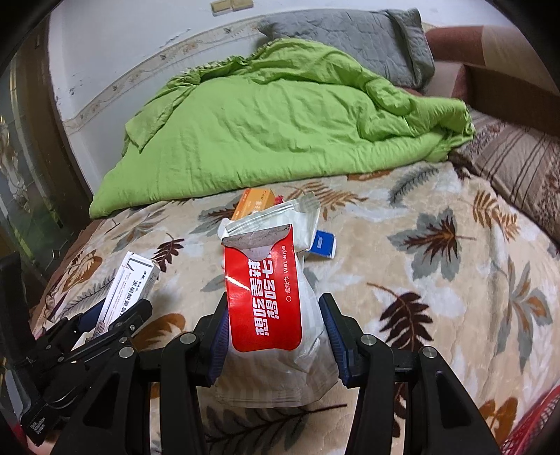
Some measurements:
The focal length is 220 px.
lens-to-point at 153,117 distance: 51.1 centimetres
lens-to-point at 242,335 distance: 9.4 centimetres
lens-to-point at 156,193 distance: 51.6 centimetres
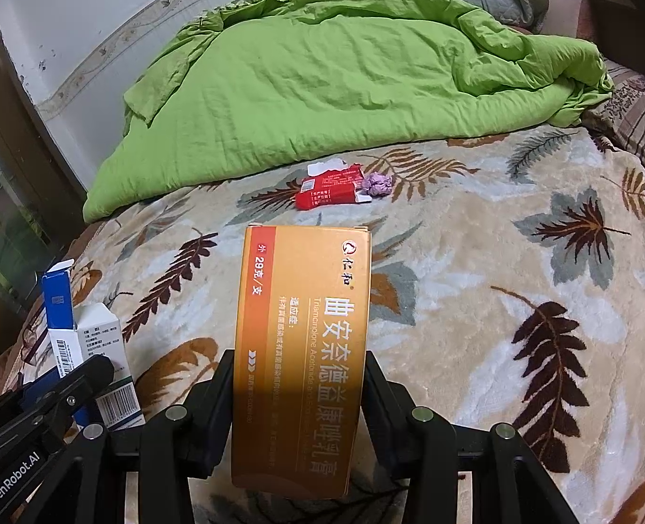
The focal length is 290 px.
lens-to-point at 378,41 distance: 44.6 centimetres
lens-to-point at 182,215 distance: 43.5 centimetres
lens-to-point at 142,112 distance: 51.6 centimetres
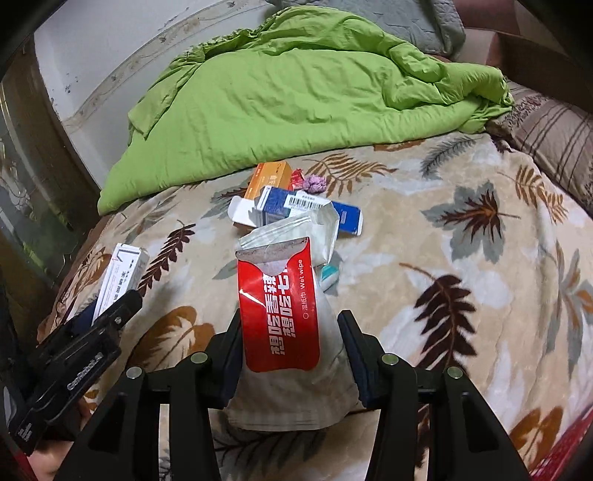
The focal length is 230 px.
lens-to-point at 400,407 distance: 5.1 centimetres
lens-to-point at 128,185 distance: 50.1 centimetres
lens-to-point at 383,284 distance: 19.7 centimetres
